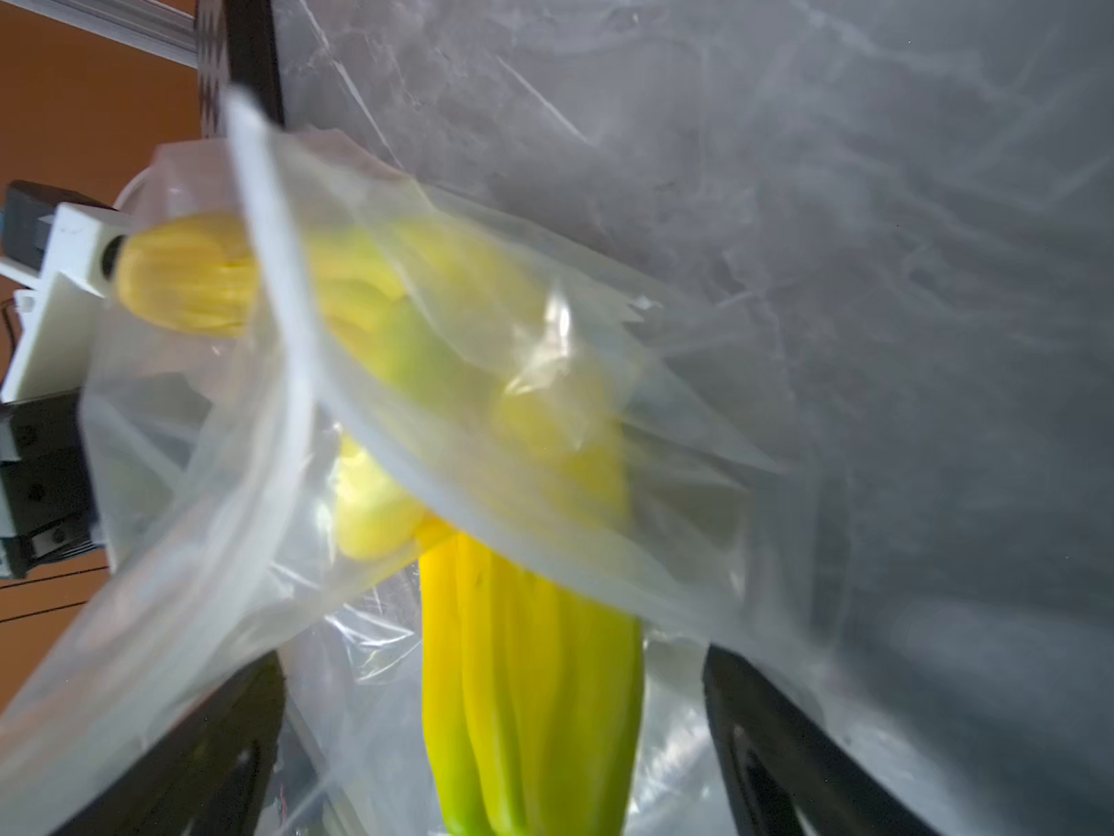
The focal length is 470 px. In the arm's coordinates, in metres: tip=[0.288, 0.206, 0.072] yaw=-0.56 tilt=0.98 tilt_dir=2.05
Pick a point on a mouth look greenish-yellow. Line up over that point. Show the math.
Mouth look greenish-yellow: at (529, 687)
Spot straight below the gripper: (523, 664)
Error right in the picture ≈ 0.001 m
Error up in the picture ≈ -0.004 m
Picture right, in the arm's axes = (cos(yaw), sin(yaw)) = (cos(-0.56), sin(-0.56)) = (0.847, -0.531)
Picture up, in the arm's axes = (-sin(yaw), cos(yaw)) = (0.531, 0.847)
Move = error right × picture right + error up × picture up = 0.001 × (0.847, -0.531) + (-0.004) × (0.531, 0.847) = (-0.001, -0.004) m
Goal = tip + move = (0.288, 0.206) + (-0.001, -0.004) = (0.287, 0.202) m
Length of the move = √((-0.001)² + (-0.004)²) = 0.004 m
Lined up to begin with (within 0.02 m)? 0.004 < 0.02, so yes
